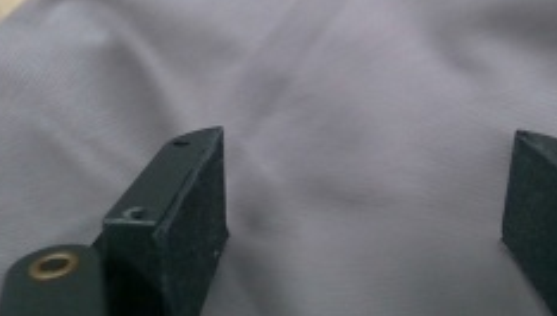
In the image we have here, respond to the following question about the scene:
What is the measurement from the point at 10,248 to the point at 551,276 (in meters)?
0.097

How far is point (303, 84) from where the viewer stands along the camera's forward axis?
130 mm

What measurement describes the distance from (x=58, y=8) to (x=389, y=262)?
0.378 ft

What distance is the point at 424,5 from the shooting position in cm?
14.2

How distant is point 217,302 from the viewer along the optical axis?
98mm

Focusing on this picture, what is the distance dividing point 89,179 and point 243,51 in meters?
0.050

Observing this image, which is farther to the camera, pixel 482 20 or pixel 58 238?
pixel 482 20

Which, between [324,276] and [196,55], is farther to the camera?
[196,55]

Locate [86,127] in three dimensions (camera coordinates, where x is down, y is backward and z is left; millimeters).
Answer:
(-7, -122, 44)

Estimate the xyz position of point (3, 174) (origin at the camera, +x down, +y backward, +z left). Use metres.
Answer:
(0.003, -0.112, 0.057)

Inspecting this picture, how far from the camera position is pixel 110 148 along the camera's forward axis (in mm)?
119

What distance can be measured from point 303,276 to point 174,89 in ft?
0.193

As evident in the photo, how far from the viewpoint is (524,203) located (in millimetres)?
90

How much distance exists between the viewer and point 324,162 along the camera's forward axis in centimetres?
11.6

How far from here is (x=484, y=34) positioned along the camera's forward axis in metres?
0.132

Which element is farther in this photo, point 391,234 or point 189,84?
point 189,84

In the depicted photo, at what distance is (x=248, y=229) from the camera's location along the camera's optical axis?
0.107m
